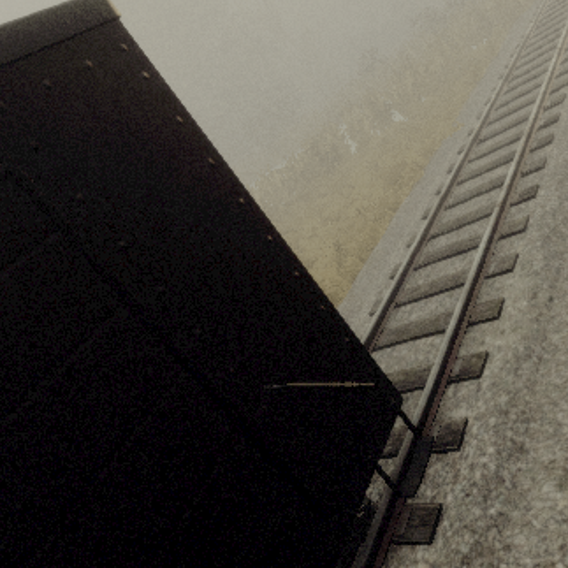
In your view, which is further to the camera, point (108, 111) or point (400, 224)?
point (400, 224)

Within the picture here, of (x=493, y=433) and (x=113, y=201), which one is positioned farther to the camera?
(x=493, y=433)

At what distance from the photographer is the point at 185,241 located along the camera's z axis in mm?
3561

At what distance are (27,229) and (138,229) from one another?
0.63 metres

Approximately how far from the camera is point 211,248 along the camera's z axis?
3.69 meters

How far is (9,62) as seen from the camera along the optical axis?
307 centimetres

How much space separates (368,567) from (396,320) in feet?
14.1

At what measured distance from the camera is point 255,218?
13.3 feet

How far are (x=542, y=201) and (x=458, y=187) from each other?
3048 mm

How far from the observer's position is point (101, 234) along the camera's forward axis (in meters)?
3.17

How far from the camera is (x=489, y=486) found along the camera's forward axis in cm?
492

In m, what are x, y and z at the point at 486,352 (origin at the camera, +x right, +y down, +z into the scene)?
(2.34, 0.79, 6.36)

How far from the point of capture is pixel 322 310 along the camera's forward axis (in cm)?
427

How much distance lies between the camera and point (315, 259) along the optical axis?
48.9ft

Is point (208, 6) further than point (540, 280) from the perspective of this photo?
Yes

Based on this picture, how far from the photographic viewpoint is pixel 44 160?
307 cm

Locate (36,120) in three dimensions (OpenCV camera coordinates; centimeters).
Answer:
(-132, -87, 311)

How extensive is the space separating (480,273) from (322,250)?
23.7ft

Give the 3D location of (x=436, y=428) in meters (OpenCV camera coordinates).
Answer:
(1.62, 1.52, 5.81)

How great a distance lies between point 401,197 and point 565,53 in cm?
571

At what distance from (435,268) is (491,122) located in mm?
6386

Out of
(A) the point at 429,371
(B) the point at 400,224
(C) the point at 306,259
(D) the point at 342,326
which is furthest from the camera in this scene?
(C) the point at 306,259

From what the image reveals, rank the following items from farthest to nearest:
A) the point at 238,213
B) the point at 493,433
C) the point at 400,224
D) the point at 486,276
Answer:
the point at 400,224 → the point at 486,276 → the point at 493,433 → the point at 238,213
